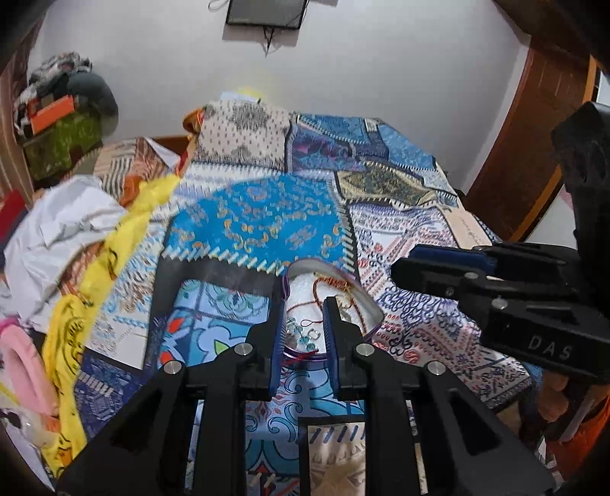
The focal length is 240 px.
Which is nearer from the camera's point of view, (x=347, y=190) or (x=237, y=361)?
(x=237, y=361)

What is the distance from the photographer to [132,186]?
602 millimetres

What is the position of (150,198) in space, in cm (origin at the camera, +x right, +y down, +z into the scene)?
(-29.7, -9.0, 37.2)

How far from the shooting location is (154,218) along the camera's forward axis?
1.035ft

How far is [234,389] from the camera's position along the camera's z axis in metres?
0.061

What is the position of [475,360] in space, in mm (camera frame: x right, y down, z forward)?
(158, 107, 157)

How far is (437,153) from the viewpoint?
5.367 feet

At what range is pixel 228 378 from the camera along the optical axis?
2.57 inches

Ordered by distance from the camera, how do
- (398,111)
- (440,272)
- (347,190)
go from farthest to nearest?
1. (398,111)
2. (347,190)
3. (440,272)

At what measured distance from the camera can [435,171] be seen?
0.681 meters

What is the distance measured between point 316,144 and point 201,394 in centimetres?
63.6

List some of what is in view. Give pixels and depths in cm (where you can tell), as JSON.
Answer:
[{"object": "wooden door", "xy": [533, 145]}, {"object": "patchwork bedspread", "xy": [259, 220], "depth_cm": 28.1}, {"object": "clear heart-shaped dish", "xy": [325, 264]}, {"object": "red-brown cord necklace", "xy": [337, 285]}, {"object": "yellow printed cloth", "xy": [114, 236], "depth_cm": 27.6}]

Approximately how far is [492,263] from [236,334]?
0.204 m

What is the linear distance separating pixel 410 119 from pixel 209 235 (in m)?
1.703

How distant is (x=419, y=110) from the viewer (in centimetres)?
134.0

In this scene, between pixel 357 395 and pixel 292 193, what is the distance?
33.2cm

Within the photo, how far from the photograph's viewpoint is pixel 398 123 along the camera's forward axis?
1.415 metres

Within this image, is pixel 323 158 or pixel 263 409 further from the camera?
pixel 323 158
